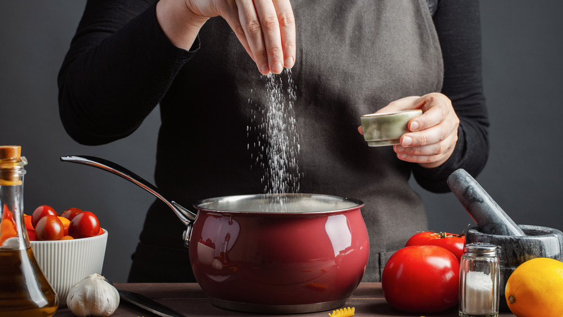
Q: distance between the marble pestle near column 481, row 205 and the red saucepan near column 270, row 246?
(1) 0.240 metres
(2) 0.112 metres
(3) 0.164 metres
(4) 0.077 metres
Answer: (1)
Work out how long the green ceramic bowl near column 386, row 126 is.
(1) 0.043 metres
(2) 0.076 metres
Answer: (2)
Straight-line distance, the green ceramic bowl near column 386, row 126 to the red tomato near column 421, row 279?
(1) 0.390 metres
(2) 0.250 metres
Answer: (2)
Planning a pinch grasp on the red tomato near column 421, row 279: how wide is it?
(1) 0.038 metres
(2) 0.080 metres
Answer: (2)
Quick check: the bowl of cherry tomatoes near column 66, row 245 wider than 0.1 metres?
(1) No
(2) Yes
Answer: (1)
